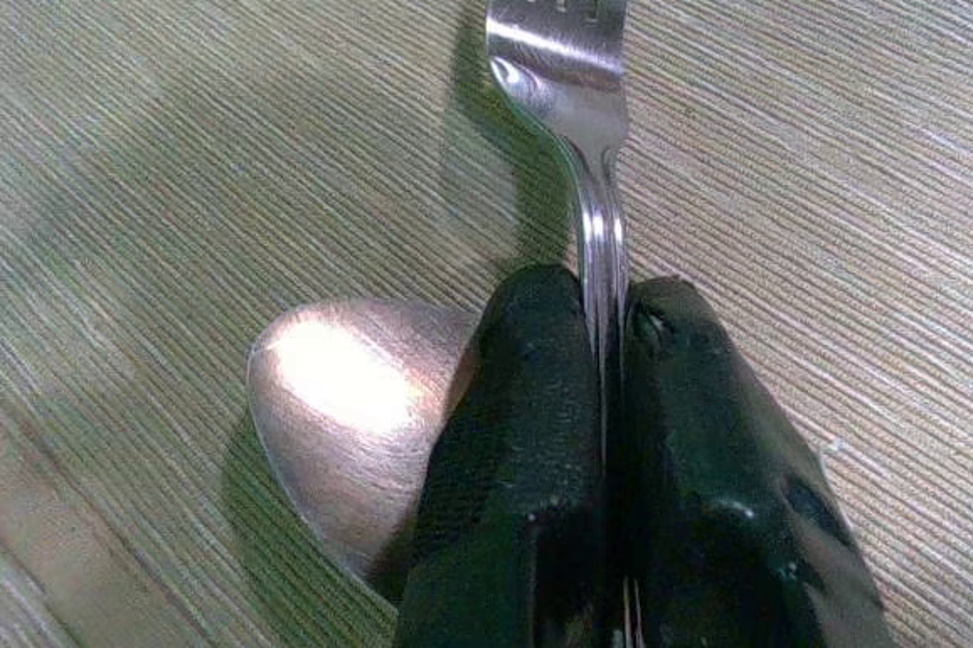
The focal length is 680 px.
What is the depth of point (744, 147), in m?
0.120
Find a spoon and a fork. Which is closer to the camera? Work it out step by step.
Spoon: pixel (345, 421), depth ~ 9.4 cm
Fork: pixel (573, 42), depth ~ 12.0 cm
Depths: 9.4 < 12.0
Closer to the camera: spoon
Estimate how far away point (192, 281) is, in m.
0.127
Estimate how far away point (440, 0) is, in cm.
13.8
